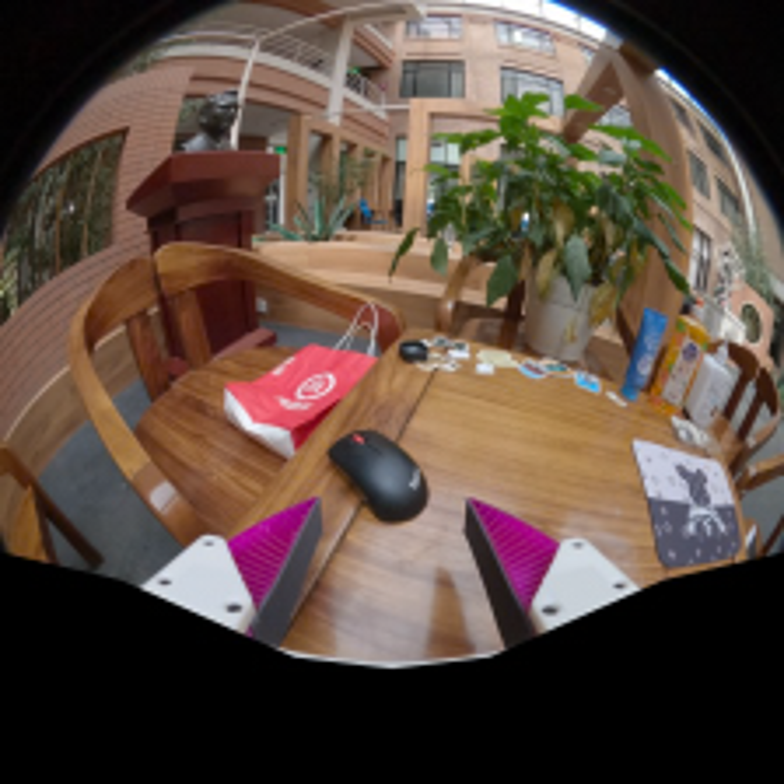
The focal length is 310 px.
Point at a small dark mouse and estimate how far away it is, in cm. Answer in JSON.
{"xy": [393, 484], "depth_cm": 23.4}
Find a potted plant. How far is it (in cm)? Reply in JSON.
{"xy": [579, 239], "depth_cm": 55.8}
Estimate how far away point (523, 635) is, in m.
0.060
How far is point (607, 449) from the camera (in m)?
0.308
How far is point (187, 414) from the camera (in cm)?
57.5
